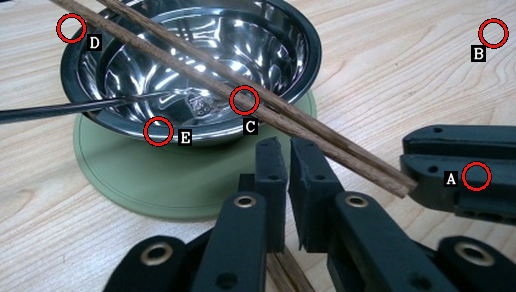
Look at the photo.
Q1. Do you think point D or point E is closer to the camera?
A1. point E

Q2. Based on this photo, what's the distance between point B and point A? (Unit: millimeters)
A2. 258 mm

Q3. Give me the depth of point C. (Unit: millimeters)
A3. 108 mm

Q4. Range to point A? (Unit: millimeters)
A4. 82 mm

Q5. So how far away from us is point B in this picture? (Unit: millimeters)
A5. 251 mm

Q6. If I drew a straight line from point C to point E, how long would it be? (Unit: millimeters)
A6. 38 mm

